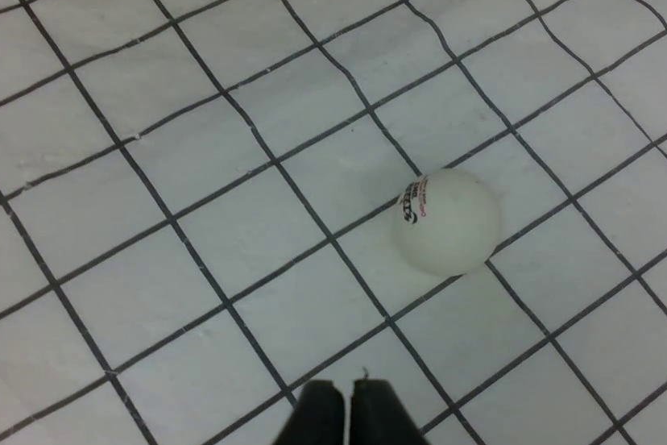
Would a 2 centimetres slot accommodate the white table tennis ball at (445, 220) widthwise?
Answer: nope
